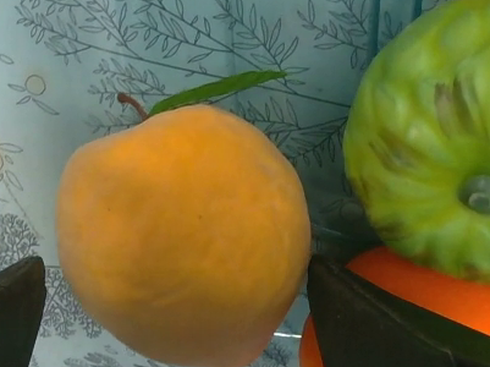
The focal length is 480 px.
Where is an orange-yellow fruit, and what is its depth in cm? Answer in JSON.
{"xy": [183, 219], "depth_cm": 11.8}
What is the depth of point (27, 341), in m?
0.132
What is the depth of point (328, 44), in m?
0.159
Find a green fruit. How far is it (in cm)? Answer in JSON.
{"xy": [457, 137], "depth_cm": 9.3}
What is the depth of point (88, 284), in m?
0.126
